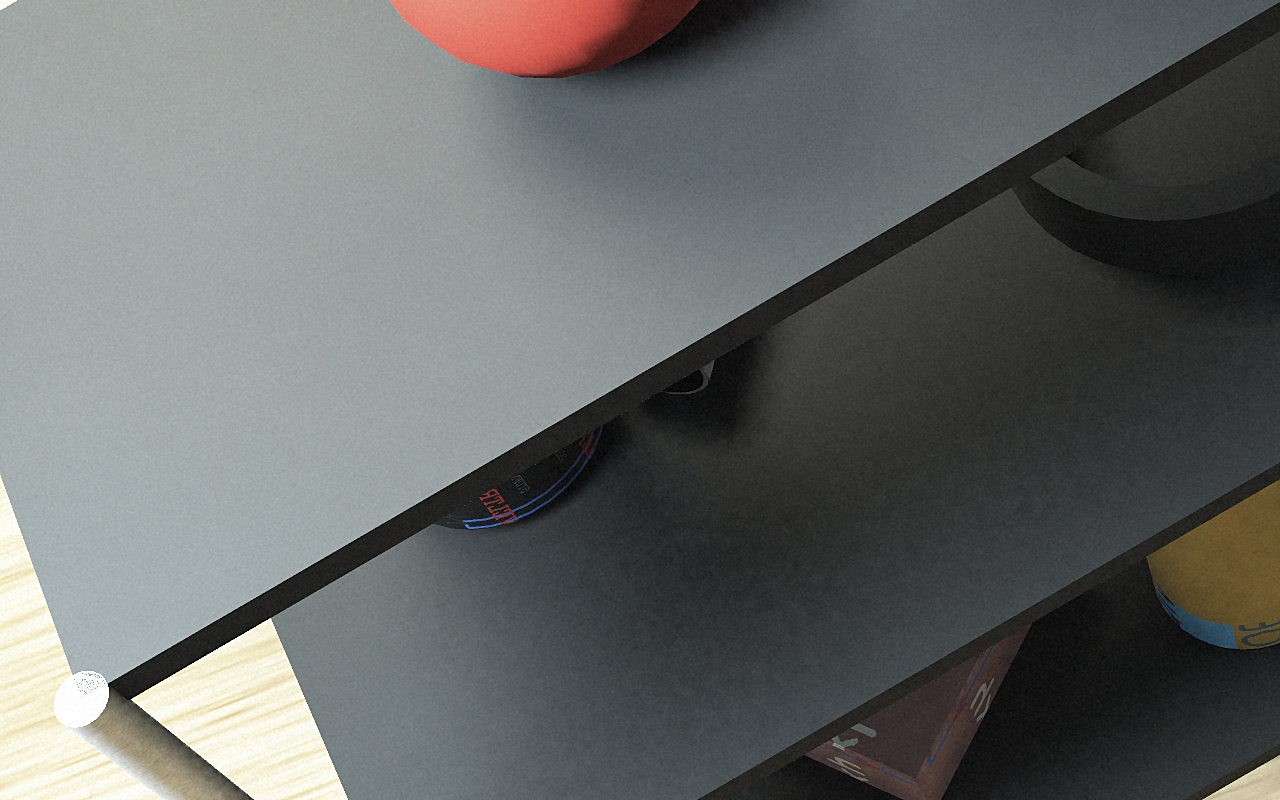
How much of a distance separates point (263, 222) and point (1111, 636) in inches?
13.66

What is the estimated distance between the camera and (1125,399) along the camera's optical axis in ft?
1.888

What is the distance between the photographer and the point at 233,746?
0.799 meters

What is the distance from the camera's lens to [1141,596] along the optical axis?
724 mm

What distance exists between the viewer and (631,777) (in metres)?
0.565

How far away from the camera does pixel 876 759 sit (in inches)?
27.32

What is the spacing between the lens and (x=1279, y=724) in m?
0.693

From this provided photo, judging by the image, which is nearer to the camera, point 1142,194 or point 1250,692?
point 1142,194

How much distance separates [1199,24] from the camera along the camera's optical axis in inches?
16.73

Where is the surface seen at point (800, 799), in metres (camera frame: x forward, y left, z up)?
(0.724, -0.048, -0.118)

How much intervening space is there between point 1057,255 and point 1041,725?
0.571 feet

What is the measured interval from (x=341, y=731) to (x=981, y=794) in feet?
0.687

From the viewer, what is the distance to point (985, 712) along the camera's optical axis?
719 millimetres

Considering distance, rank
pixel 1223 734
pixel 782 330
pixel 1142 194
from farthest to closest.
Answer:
1. pixel 1223 734
2. pixel 782 330
3. pixel 1142 194

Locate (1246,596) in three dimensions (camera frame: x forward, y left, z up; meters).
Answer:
(0.670, -0.166, -0.054)

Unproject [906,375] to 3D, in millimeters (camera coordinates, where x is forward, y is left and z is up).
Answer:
(596, -65, 6)

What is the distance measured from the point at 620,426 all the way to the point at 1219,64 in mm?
223

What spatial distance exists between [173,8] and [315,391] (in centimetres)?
10.4

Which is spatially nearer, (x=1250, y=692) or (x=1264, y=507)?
(x=1264, y=507)

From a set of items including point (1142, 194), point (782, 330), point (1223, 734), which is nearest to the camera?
point (1142, 194)

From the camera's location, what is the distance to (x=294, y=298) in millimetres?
454

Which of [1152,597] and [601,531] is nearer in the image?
[601,531]
